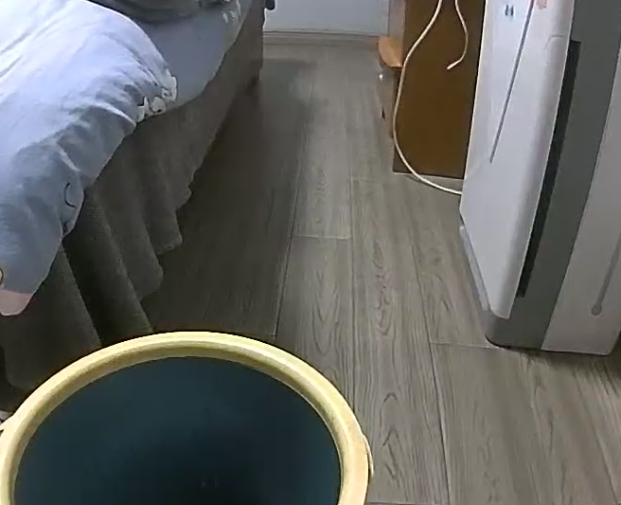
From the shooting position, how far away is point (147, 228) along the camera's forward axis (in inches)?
30.17

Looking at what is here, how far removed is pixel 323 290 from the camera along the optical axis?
994 millimetres

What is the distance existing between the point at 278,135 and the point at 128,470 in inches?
50.95

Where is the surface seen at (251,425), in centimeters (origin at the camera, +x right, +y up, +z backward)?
(-4.9, -14.5, -47.3)

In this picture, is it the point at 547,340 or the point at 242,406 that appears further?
the point at 547,340

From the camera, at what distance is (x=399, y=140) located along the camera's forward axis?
4.618ft

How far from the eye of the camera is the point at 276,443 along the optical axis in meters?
0.466

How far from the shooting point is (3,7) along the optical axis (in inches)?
22.43

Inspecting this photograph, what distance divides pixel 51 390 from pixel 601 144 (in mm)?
710

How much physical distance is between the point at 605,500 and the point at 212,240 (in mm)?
828

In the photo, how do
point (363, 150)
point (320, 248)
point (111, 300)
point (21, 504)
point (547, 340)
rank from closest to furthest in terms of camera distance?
point (21, 504), point (111, 300), point (547, 340), point (320, 248), point (363, 150)

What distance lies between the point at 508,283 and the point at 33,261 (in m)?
0.668

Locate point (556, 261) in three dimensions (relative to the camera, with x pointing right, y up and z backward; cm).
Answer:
(36.0, -0.1, -80.3)

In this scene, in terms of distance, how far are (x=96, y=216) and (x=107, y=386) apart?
201mm

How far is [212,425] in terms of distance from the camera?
0.483 m

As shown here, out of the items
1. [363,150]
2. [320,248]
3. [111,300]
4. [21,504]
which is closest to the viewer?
[21,504]

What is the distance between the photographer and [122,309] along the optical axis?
2.007 ft

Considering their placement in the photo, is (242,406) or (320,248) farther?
(320,248)

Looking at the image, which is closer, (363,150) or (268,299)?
(268,299)

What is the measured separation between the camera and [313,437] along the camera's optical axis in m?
0.422

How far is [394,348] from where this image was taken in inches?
34.37

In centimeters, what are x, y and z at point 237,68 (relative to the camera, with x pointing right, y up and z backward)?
(-19.0, 51.3, -155.0)

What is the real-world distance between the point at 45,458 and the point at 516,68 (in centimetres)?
77.2
